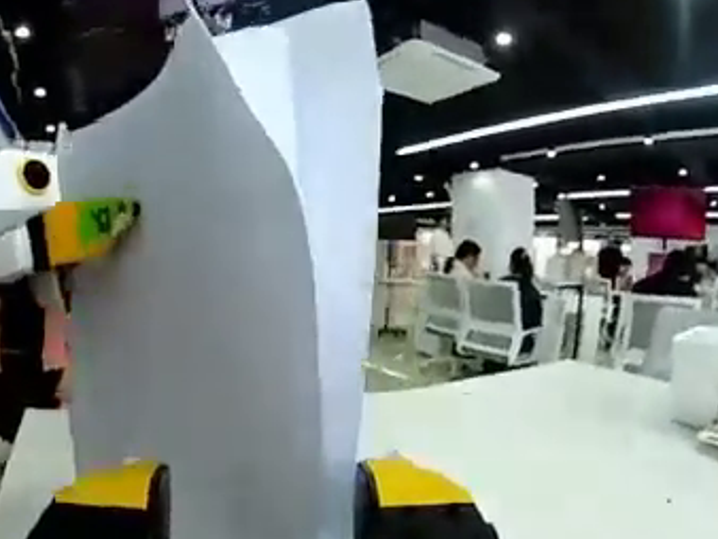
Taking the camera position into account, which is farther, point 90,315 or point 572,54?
point 572,54

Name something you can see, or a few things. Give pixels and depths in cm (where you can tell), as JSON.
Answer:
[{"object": "desk", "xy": [600, 470], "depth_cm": 45.0}, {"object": "papers", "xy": [228, 385]}]

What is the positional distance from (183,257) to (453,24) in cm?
348.8

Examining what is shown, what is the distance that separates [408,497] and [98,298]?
17.2cm

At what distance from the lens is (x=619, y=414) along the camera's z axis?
25.51 inches

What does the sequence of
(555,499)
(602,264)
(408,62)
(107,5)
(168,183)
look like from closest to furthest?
1. (168,183)
2. (555,499)
3. (107,5)
4. (408,62)
5. (602,264)

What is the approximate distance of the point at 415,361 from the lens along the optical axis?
14.260ft

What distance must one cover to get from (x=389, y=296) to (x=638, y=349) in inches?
137.75

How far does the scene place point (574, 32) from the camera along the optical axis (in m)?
2.838

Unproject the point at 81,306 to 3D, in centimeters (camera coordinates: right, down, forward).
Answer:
(-14.0, 2.0, 19.7)

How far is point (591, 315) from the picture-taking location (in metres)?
3.882

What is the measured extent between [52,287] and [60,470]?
24.8cm

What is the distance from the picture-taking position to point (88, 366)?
193 mm

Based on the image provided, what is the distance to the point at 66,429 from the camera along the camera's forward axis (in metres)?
0.427

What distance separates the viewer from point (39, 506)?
0.266 m

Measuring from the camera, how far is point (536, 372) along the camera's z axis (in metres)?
0.957

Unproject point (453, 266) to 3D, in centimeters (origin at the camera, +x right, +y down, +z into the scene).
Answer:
(79.4, -2.5, 369.0)

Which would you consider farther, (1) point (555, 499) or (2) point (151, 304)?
(1) point (555, 499)
